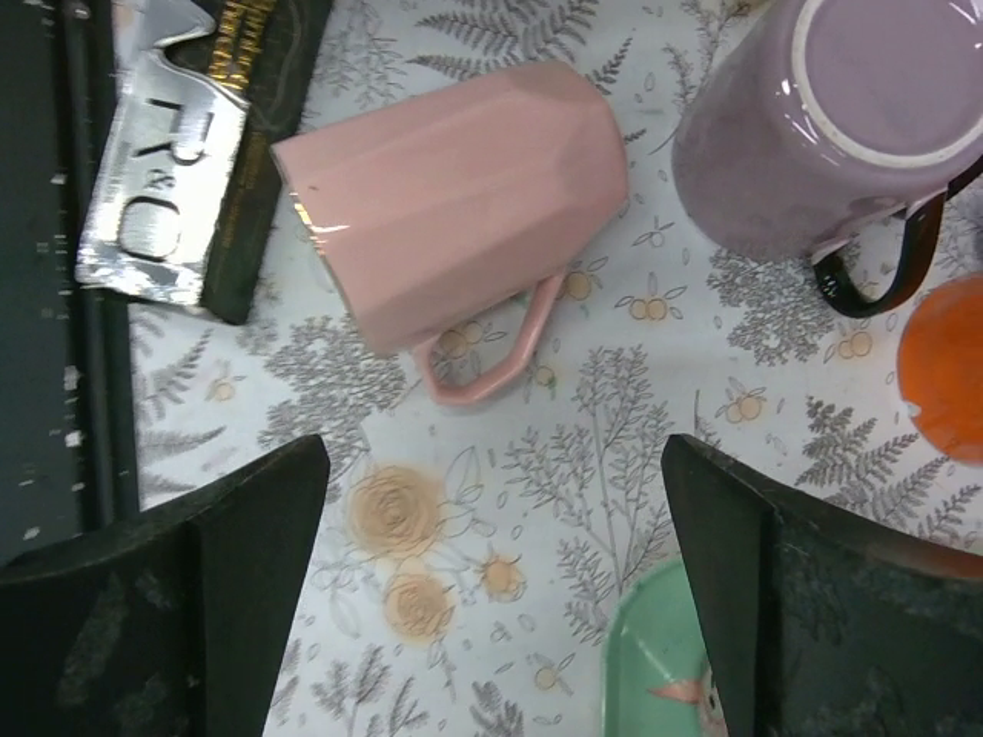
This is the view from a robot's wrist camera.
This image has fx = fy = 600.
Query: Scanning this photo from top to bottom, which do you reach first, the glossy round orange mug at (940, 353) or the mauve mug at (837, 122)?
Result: the mauve mug
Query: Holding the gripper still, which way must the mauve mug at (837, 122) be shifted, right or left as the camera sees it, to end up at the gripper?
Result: left
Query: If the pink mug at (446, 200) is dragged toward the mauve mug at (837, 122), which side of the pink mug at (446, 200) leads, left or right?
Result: right
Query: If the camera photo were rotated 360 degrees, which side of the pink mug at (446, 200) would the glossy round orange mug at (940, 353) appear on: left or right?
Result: right
